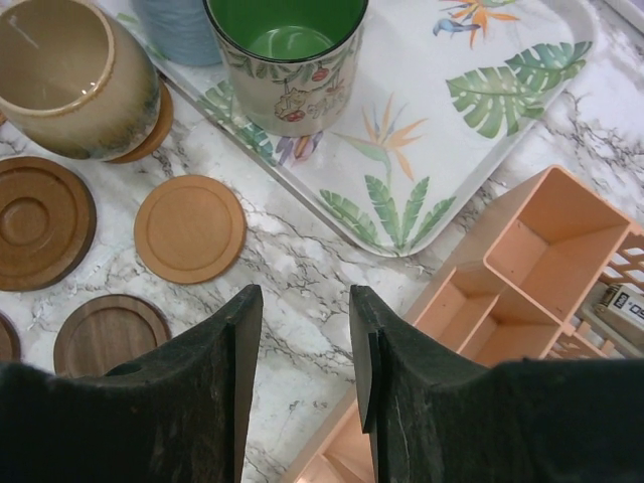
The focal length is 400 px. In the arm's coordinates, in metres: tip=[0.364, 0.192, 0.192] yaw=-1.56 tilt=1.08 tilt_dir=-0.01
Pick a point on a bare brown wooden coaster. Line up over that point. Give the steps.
Bare brown wooden coaster: at (47, 210)
Spot straight below the gripper: (304, 308)
Offset right in the image ≈ -0.207 m
Offset up in the image ≈ 0.078 m
Image right, in the arm's axes = (cos(yaw), sin(yaw)) = (cos(-1.56), sin(-1.56)) = (0.011, -1.000)
Image up, in the arm's axes = (-sin(yaw), cos(yaw)) = (1.000, 0.011)
Move = offset right · image right + offset up · image up = -0.207 · (0.011, -1.000) + 0.078 · (1.000, 0.011) = (0.076, 0.208) m
New position = tip + move = (0.364, 0.192) + (0.076, 0.208) = (0.440, 0.400) m
Length of the move = √(0.076² + 0.208²) = 0.221 m
Already lined up (within 0.02 m)? 0.221 ≥ 0.02, so no
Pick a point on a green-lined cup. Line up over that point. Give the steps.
Green-lined cup: at (289, 50)
Spot straight below the gripper: (304, 308)
Offset right in the image ≈ -0.013 m
Offset up in the image ≈ 0.215 m
Image right, in the arm's axes = (cos(yaw), sin(yaw)) = (cos(-1.56), sin(-1.56)) = (0.011, -1.000)
Image up, in the arm's axes = (-sin(yaw), cos(yaw)) = (1.000, 0.011)
Move = offset right · image right + offset up · image up = -0.013 · (0.011, -1.000) + 0.215 · (1.000, 0.011) = (0.215, 0.015) m
New position = tip + move = (0.364, 0.192) + (0.215, 0.015) = (0.579, 0.207) m
Length of the move = √(0.215² + 0.015²) = 0.216 m
Already lined up (within 0.02 m)? 0.216 ≥ 0.02, so no
